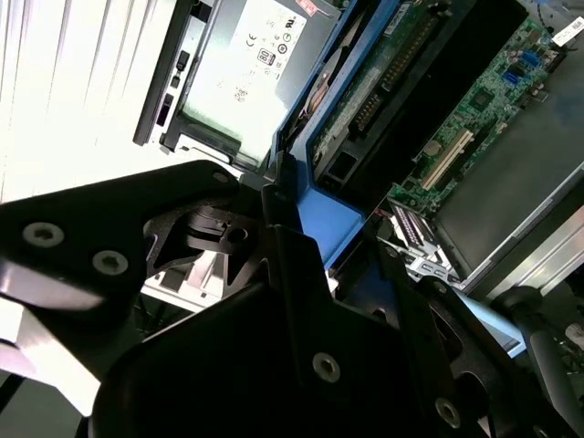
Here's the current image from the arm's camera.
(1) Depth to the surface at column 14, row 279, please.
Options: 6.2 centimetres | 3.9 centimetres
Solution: 6.2 centimetres
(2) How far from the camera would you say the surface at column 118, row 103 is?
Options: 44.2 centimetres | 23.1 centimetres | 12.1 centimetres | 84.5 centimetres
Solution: 44.2 centimetres
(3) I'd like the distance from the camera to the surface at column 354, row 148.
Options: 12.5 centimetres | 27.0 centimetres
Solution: 12.5 centimetres
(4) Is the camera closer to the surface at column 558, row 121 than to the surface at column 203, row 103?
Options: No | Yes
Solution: No
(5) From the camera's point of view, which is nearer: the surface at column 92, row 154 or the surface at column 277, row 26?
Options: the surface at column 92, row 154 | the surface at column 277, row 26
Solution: the surface at column 277, row 26
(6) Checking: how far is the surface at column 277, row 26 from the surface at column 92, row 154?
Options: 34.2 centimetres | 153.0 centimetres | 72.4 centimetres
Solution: 34.2 centimetres
